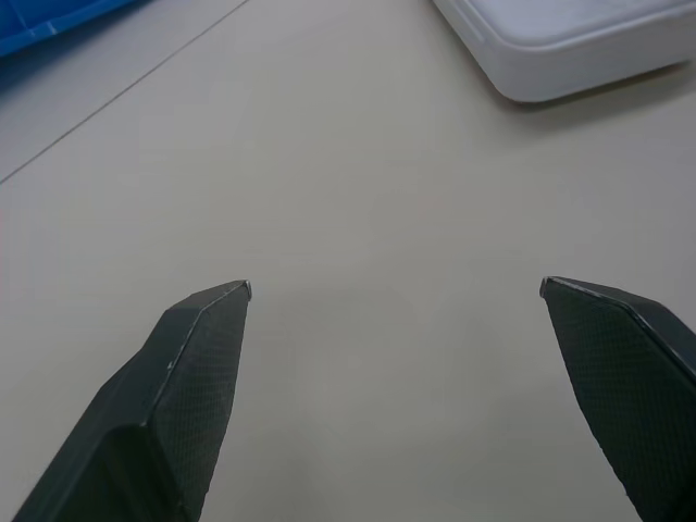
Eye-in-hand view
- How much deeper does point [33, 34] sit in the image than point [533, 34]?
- Something like 13.5 centimetres.
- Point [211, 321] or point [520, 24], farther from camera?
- Point [520, 24] is the more distant one.
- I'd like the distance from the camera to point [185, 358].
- Point [185, 358] sits about 6.5 centimetres away.
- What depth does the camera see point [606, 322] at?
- Approximately 7.7 centimetres.
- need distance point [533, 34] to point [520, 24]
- Best guess: 0.9 centimetres.
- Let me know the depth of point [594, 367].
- The depth is 8.1 centimetres.
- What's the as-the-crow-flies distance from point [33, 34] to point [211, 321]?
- About 32.6 centimetres apart.
